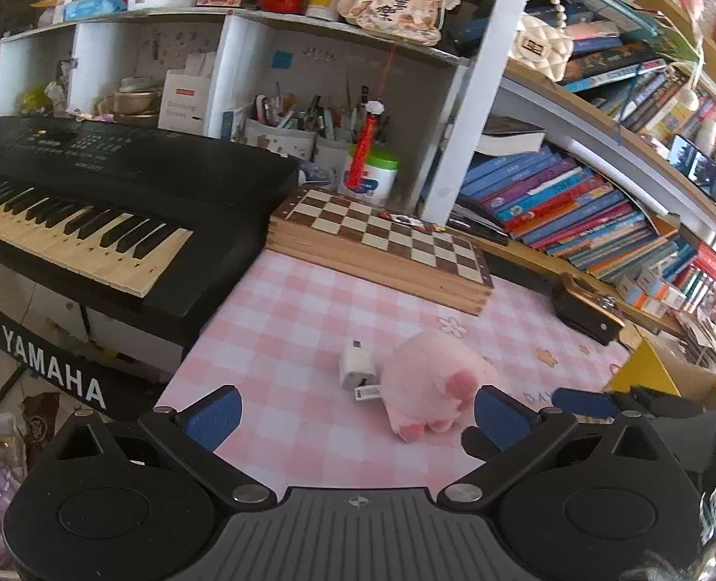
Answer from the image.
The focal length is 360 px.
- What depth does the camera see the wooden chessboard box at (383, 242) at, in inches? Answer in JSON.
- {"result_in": 17.2}
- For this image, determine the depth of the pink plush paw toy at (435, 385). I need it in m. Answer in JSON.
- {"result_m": 0.241}
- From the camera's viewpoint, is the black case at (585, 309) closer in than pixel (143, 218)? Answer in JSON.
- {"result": false}
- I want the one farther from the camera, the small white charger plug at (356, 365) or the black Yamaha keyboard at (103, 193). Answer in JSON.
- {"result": "black Yamaha keyboard"}
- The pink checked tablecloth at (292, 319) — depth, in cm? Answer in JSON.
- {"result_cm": 34.8}
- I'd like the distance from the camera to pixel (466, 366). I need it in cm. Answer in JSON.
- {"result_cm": 24.1}
